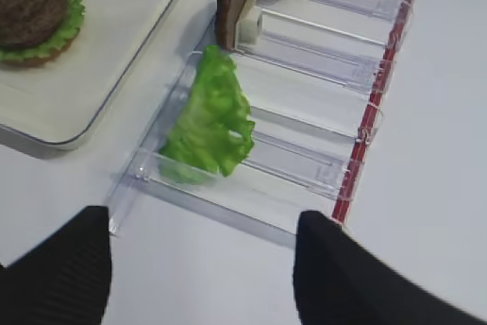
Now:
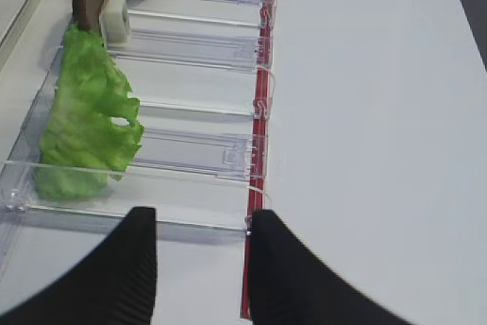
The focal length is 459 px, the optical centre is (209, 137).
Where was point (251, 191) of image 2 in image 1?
[336, 209]
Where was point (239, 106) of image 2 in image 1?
[344, 126]
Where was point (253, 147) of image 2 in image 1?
[347, 170]
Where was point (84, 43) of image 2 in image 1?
[220, 66]
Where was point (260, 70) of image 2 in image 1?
[373, 95]
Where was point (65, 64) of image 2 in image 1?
[201, 77]
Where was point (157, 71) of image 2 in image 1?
[277, 76]
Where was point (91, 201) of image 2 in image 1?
[199, 185]
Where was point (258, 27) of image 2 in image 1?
[384, 46]
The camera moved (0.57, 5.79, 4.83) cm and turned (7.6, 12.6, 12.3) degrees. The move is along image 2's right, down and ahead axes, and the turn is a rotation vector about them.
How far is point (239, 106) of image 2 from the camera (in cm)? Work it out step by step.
Same point in image 1: (344, 126)
Lens distortion: small
With the camera's turn undone = (344, 126) rotated by (-7.6, -12.6, -12.3) degrees = (241, 169)
Shift in y = 169 - 106 = 63 px
Pixels from centre = 169 - 137 = 32 px
Depth = (focal length · move down - pixels from centre · move ahead) / shift = (459 · 5.79 - 32 · 4.83) / 63 = (2657.61 - 154.56) / 63 = 2503.05 / 63 = 39.7 cm
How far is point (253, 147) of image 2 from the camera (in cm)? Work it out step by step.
Same point in image 1: (347, 170)
Lens distortion: small
With the camera's turn undone = (347, 170) rotated by (-7.6, -12.6, -12.3) degrees = (254, 210)
Shift in y = 210 - 147 = 63 px
Pixels from centre = 210 - 137 = 73 px
Depth = (focal length · move down - pixels from centre · move ahead) / shift = (459 · 5.79 - 73 · 4.83) / 63 = (2657.61 - 352.59) / 63 = 2305.02 / 63 = 36.6 cm
